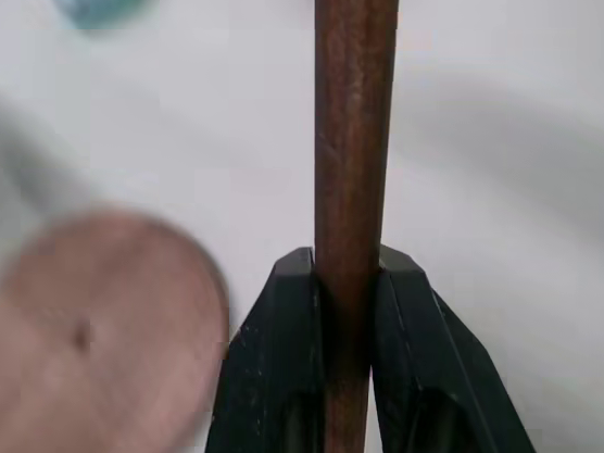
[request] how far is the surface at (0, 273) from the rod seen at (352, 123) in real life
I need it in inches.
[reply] Roughly 8.9 inches in a straight line.
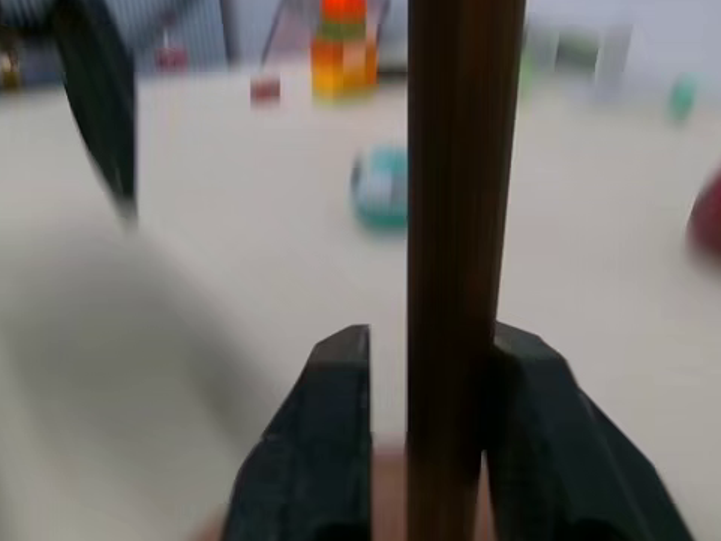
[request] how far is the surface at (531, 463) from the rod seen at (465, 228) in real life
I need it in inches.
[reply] Roughly 1.1 inches in a straight line.
